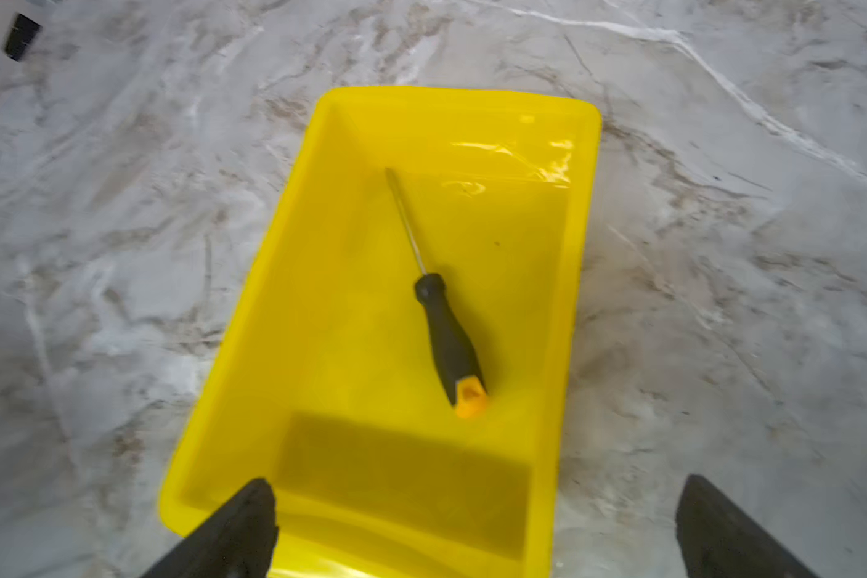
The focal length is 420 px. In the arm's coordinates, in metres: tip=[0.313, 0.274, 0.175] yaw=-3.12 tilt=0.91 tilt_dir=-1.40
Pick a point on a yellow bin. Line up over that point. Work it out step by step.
Yellow bin: pixel (414, 495)
Spot straight below the gripper: (526, 476)
Error right in the image ≈ -0.065 m
Error up in the image ≈ -0.009 m
Image right, in the arm's axes = (cos(yaw), sin(yaw)) = (cos(-3.12), sin(-3.12)) = (-1.000, -0.022)
Image up, in the arm's axes = (-sin(yaw), cos(yaw)) = (0.022, -1.000)
Move = error right · image right + error up · image up = -0.065 · (-1.000, -0.022) + (-0.009) · (0.022, -1.000) = (0.065, 0.010) m
Goal = tip + move = (0.313, 0.274) + (0.065, 0.010) = (0.378, 0.284) m
Length of the move = √(0.065² + 0.010²) = 0.066 m
Lined up before moving (within 0.02 m)? 0.066 ≥ 0.02, so no
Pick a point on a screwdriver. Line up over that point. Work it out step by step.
Screwdriver: pixel (455, 356)
Spot straight below the gripper: (526, 476)
Error right in the image ≈ -0.038 m
Error up in the image ≈ 0.062 m
Image right, in the arm's axes = (cos(yaw), sin(yaw)) = (cos(-3.12), sin(-3.12)) = (-1.000, -0.022)
Image up, in the arm's axes = (-sin(yaw), cos(yaw)) = (0.022, -1.000)
Move = error right · image right + error up · image up = -0.038 · (-1.000, -0.022) + 0.062 · (0.022, -1.000) = (0.039, -0.061) m
Goal = tip + move = (0.313, 0.274) + (0.039, -0.061) = (0.352, 0.213) m
Length of the move = √(0.039² + (-0.061)²) = 0.072 m
Lined up before moving (within 0.02 m)? 0.072 ≥ 0.02, so no
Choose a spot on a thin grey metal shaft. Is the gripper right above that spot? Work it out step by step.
Thin grey metal shaft: pixel (394, 182)
Spot straight below the gripper: (526, 476)
Error right in the image ≈ -0.089 m
Error up in the image ≈ 0.190 m
Image right, in the arm's axes = (cos(yaw), sin(yaw)) = (cos(-3.12), sin(-3.12)) = (-1.000, -0.022)
Image up, in the arm's axes = (-sin(yaw), cos(yaw)) = (0.022, -1.000)
Move = error right · image right + error up · image up = -0.089 · (-1.000, -0.022) + 0.190 · (0.022, -1.000) = (0.093, -0.188) m
Goal = tip + move = (0.313, 0.274) + (0.093, -0.188) = (0.406, 0.086) m
Length of the move = √(0.093² + (-0.188)²) = 0.210 m
Lined up (within 0.02 m)? 0.210 ≥ 0.02, so no
